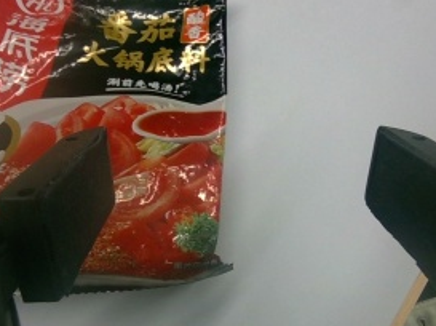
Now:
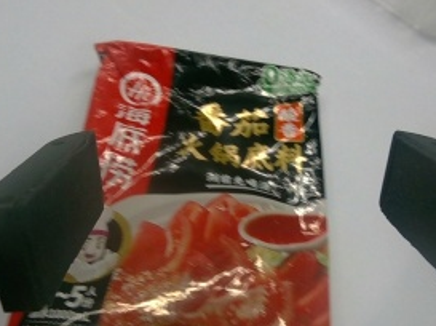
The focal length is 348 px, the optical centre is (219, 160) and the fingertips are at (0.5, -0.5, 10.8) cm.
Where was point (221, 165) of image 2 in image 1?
[123, 70]
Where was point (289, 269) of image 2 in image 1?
[180, 157]
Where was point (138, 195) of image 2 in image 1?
[31, 100]
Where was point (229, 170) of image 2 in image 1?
[131, 74]
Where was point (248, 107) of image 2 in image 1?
[154, 13]
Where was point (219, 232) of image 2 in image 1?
[112, 128]
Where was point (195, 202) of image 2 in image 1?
[91, 103]
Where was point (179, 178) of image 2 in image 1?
[76, 82]
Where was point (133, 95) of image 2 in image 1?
[30, 5]
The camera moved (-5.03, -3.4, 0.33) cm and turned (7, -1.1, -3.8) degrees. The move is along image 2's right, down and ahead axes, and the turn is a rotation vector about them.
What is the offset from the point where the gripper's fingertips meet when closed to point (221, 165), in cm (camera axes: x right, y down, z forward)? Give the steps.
Match in image 1: (123, 70)
Lens distortion: small
Corrected for the turn = (123, 70) rotated by (-7, 1.1, 3.8) degrees = (137, 109)
Parallax in x = 137 - 221 = -84 px
Pixels from centre = 137 - 219 = -82 px
Depth = (focal length * move right - pixels from centre * move ahead) / parallax = (348 * (-5.03) - (-82) * 0.33) / (-84) = (-1750.44 - (-27.06)) / (-84) = -1723.38 / (-84) = 20.5 cm
Right of the camera = (x - centre x) * depth / focal length = (221 - 219) * 20.5 / 348 = 0.1 cm
Down from the camera = (y - centre y) * depth / focal length = (165 - 160) * 20.5 / 348 = 0.3 cm
From the fingertips = (right, down, depth) - fingertips = (0.1, 0.3, 20.5) - (0.5, -0.5, 10.8) = (-0.4, 0.8, 9.7) cm
Between the fingers? no
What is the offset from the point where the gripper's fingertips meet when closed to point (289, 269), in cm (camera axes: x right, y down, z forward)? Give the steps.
Match in image 1: (180, 157)
Lens distortion: small
Corrected for the turn = (180, 157) rotated by (-7, 1.1, 3.8) degrees = (185, 197)
Parallax in x = 185 - 289 = -104 px
Pixels from centre = 185 - 219 = -34 px
Depth = (focal length * move right - pixels from centre * move ahead) / parallax = (348 * (-5.03) - (-34) * 0.33) / (-104) = (-1750.44 - (-11.22)) / (-104) = -1739.22 / (-104) = 16.7 cm
Right of the camera = (x - centre x) * depth / focal length = (289 - 219) * 16.7 / 348 = 3.4 cm
Down from the camera = (y - centre y) * depth / focal length = (269 - 160) * 16.7 / 348 = 5.2 cm
From the fingertips = (right, down, depth) - fingertips = (3.4, 5.2, 16.7) - (0.5, -0.5, 10.8) = (2.9, 5.7, 5.9) cm
Between the fingers? no
